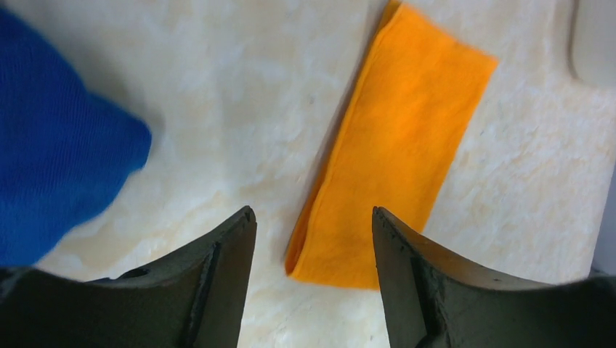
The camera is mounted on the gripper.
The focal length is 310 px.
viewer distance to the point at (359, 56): 26.3 centimetres
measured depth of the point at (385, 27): 26.0 centimetres
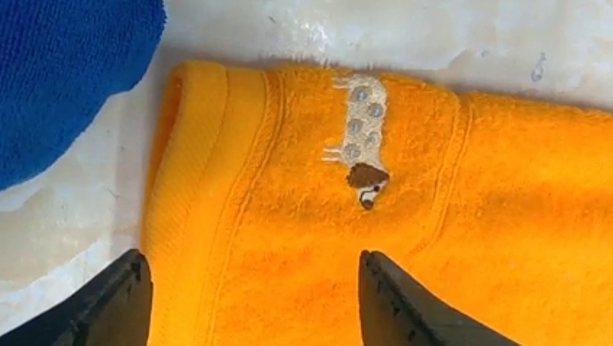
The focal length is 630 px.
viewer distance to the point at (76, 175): 18.6 centimetres
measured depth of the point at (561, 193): 24.8 centimetres
